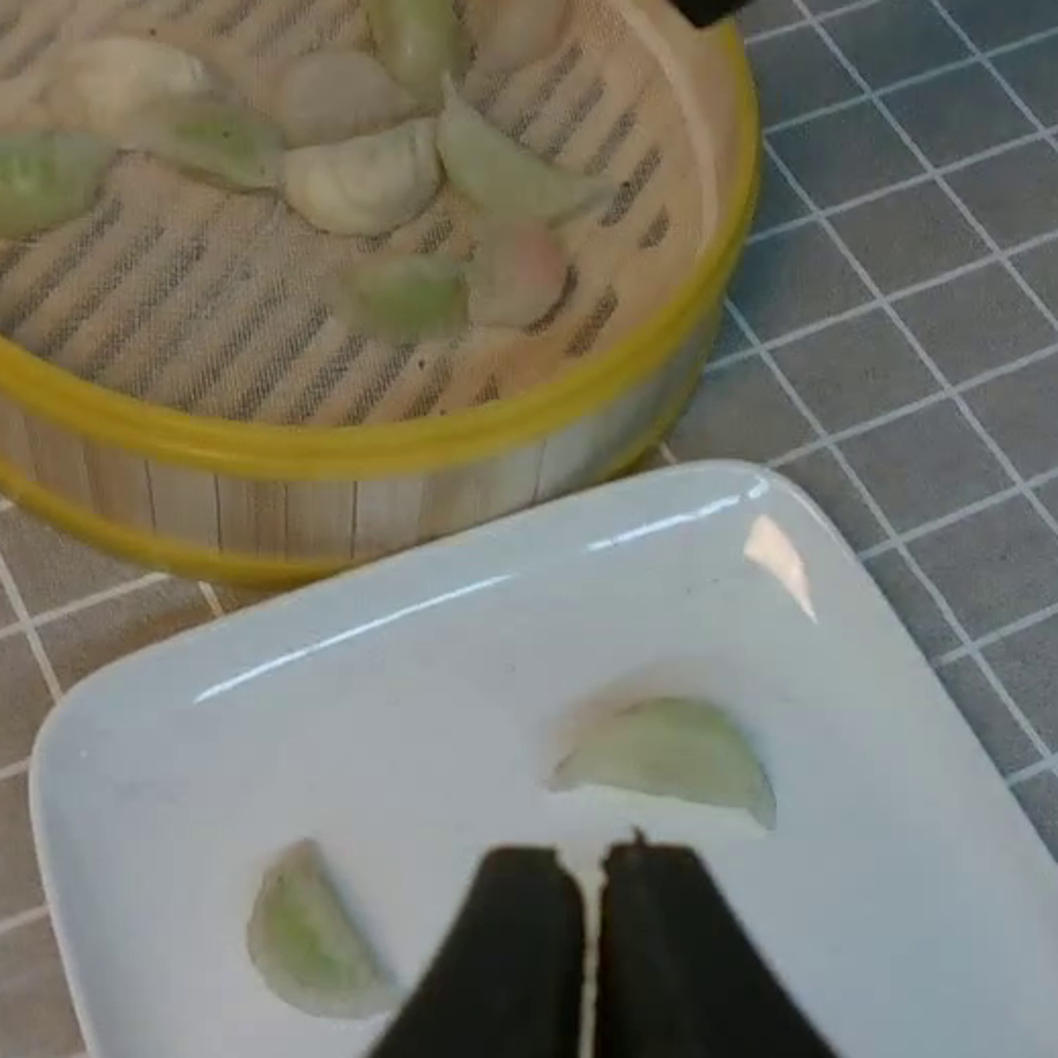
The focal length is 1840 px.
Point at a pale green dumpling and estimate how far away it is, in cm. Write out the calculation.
Location: (316, 963)
Edges: (266, 871), (347, 1018)
Size in the image = sqrt((347 - 266)^2 + (1018 - 871)^2) = 168 px
Real size ≈ 4.0 cm
Depth = focal length * real size / size in the image = 1840 * 4.0 / 168 = 43.8 cm
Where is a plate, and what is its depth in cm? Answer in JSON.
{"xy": [353, 718], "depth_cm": 48.5}
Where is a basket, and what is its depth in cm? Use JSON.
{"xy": [208, 463], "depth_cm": 45.7}
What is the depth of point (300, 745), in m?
0.479
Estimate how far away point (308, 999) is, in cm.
44.3
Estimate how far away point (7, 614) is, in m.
0.497
